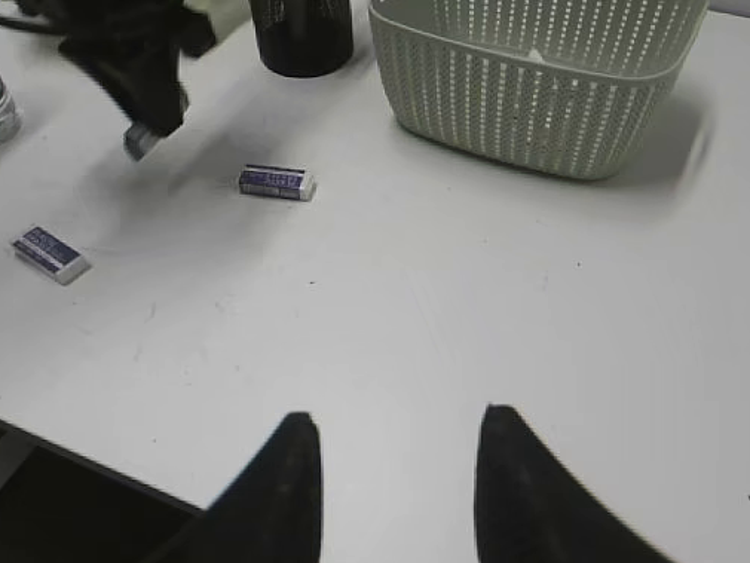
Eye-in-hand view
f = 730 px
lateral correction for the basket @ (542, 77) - right
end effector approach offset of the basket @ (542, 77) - 35 centimeters
